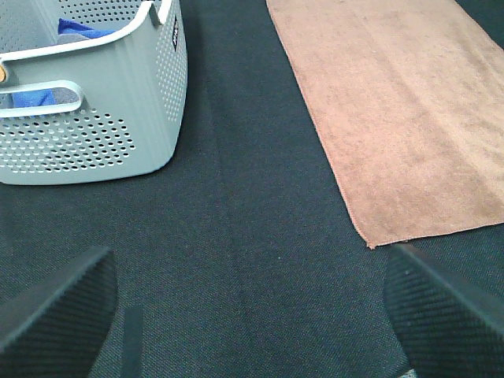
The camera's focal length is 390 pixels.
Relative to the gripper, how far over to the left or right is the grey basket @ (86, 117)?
Left by 161 millimetres

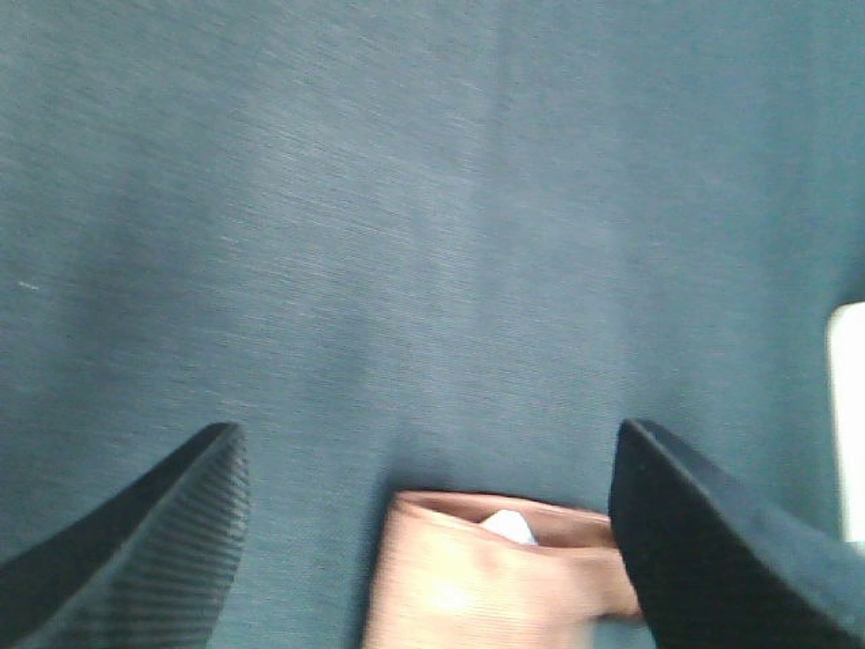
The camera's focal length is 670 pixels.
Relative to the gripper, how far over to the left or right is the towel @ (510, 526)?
Right by 40 millimetres

